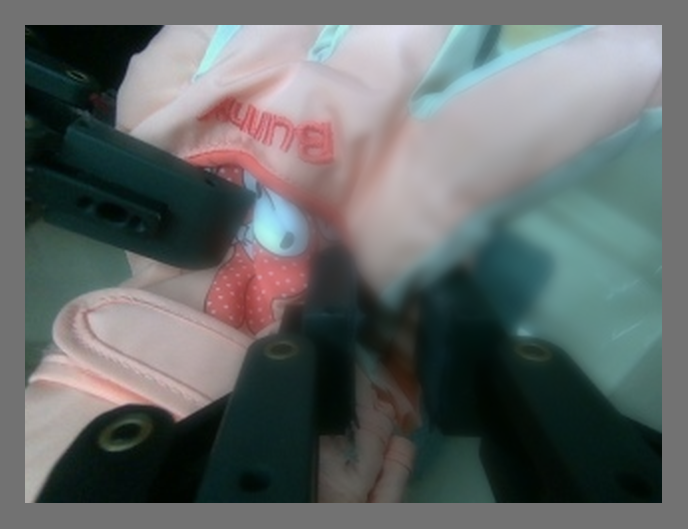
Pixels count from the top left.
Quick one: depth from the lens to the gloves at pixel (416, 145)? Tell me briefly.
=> About 83 mm.
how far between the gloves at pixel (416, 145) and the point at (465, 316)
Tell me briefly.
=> 34 mm or so.
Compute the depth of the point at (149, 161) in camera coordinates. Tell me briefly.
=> 82 mm.
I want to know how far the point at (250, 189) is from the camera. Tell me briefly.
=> Somewhere near 95 mm.
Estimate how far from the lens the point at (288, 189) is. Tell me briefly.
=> Estimated at 86 mm.
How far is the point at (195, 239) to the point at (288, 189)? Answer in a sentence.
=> That's roughly 21 mm.
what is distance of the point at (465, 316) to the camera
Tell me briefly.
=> Approximately 75 mm.
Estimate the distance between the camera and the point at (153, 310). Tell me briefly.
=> Approximately 94 mm.
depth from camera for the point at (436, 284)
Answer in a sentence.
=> The depth is 87 mm.
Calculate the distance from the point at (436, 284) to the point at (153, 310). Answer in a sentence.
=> They're about 61 mm apart.
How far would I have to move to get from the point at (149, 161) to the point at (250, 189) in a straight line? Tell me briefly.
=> 22 mm
